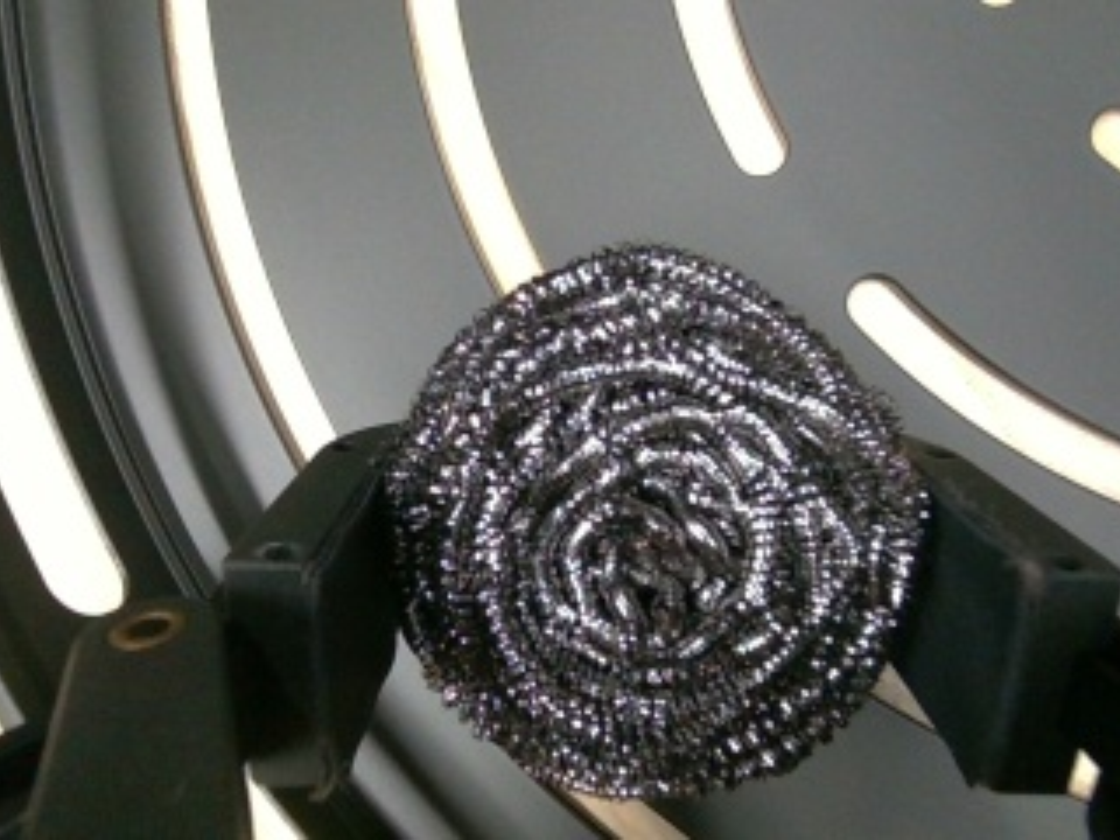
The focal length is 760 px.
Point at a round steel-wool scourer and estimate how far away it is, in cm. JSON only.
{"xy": [656, 491], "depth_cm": 6.4}
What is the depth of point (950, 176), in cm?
11.0
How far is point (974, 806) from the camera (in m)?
0.11
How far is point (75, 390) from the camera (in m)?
0.12
